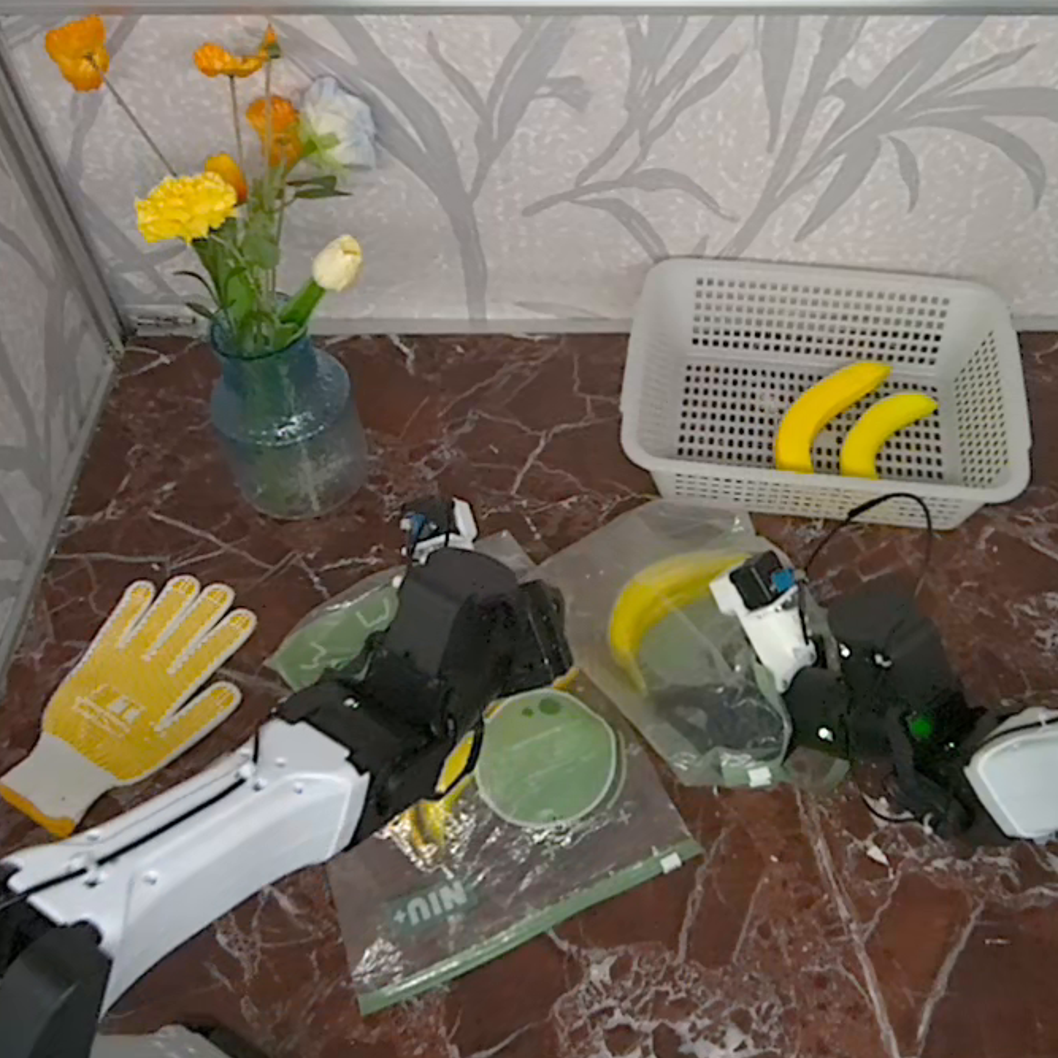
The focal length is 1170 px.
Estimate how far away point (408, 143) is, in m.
1.103
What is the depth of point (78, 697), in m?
0.958
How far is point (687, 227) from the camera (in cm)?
118.6
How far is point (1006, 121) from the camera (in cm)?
109.1
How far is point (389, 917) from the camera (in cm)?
83.0
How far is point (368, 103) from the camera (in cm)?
103.0
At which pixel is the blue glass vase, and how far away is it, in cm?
(286, 425), 100.0 cm
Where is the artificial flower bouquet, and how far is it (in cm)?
(230, 213), 88.0 cm
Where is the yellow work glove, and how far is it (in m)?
(146, 690), 0.958 m
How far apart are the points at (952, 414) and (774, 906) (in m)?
0.507
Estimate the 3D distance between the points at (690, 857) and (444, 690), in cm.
31.6
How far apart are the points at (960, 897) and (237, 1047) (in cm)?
51.1
